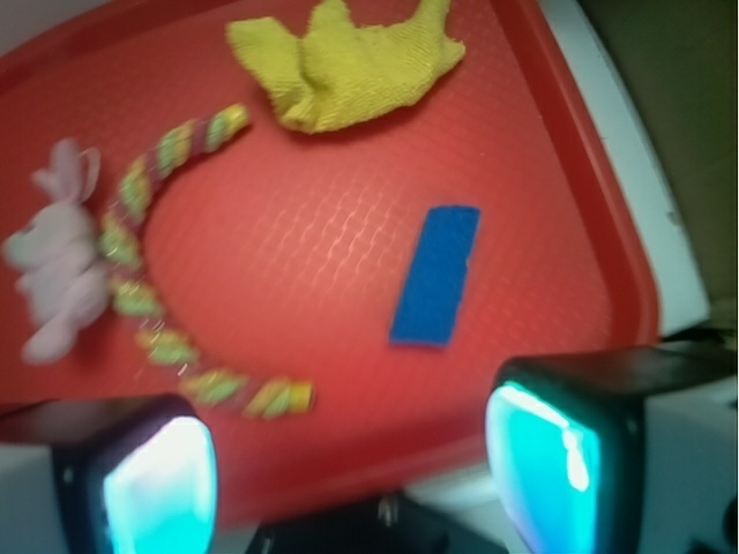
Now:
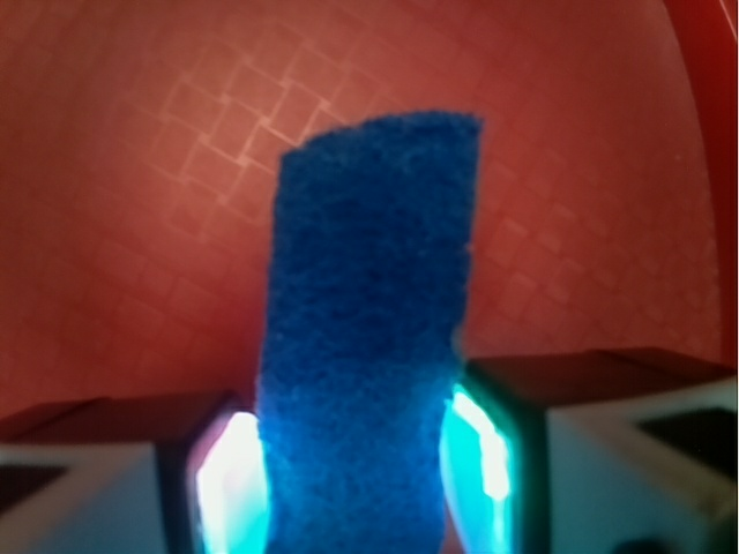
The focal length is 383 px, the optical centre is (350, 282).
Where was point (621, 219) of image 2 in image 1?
[537, 233]
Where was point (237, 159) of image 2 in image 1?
[384, 216]
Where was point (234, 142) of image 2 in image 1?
[383, 210]
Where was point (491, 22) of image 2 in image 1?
[473, 165]
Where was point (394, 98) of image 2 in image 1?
[439, 193]
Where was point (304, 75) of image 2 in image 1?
[407, 187]
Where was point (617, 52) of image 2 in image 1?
[526, 169]
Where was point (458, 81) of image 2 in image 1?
[462, 186]
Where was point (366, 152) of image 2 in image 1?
[431, 211]
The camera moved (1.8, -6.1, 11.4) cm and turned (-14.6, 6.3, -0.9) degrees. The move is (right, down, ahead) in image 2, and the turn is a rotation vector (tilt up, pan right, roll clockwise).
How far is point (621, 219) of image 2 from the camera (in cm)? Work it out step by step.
In image 1: (537, 233)
Lens distortion: too large to triangulate
Depth ≈ 8.0 cm
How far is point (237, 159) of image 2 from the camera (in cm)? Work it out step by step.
In image 1: (384, 216)
Lens distortion: small
Corrected for the turn = (384, 216) rotated by (14.6, -6.3, 0.9) degrees = (345, 109)
Shift in x = 345 - 237 = 108 px
Pixels from centre = 345 - 350 = -5 px
Depth = (focal length * move right - pixels from centre * move ahead) / shift = (383 * 1.8 - (-5) * 11.4) / 108 = (689.4 - (-57)) / 108 = 746.4 / 108 = 6.9 cm
